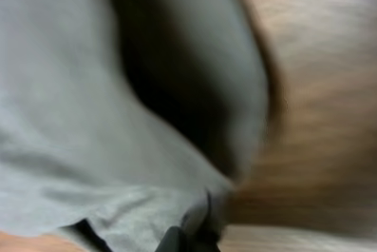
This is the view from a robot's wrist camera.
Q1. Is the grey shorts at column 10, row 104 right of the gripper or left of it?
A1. left

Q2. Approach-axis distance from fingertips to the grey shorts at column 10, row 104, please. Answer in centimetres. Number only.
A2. 4.7

